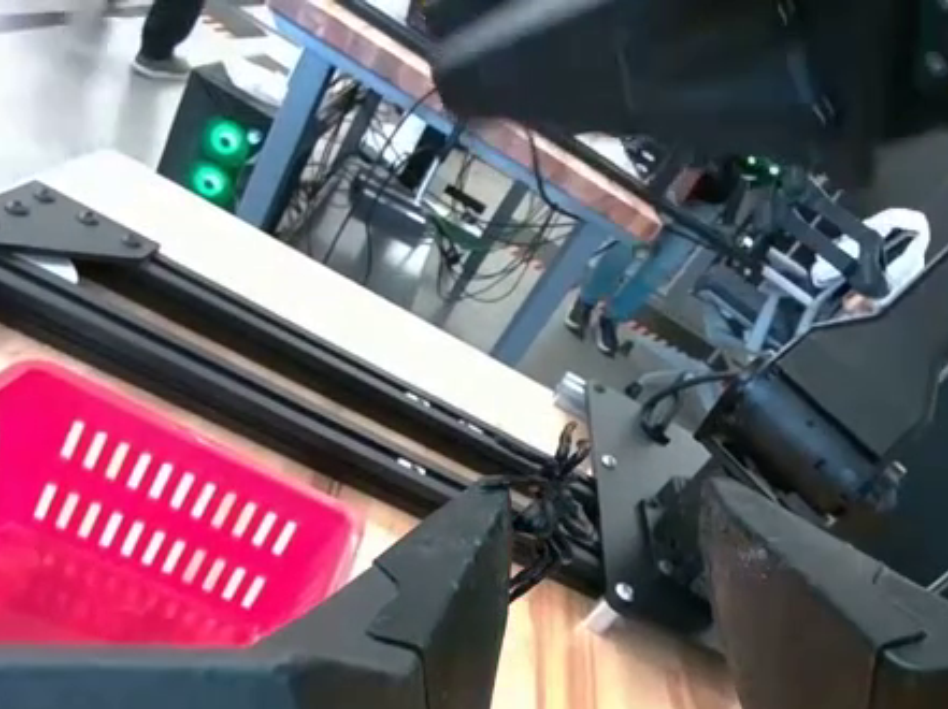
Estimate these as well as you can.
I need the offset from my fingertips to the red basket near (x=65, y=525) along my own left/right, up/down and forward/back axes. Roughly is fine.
17 cm to the left, then 6 cm down, then 10 cm forward

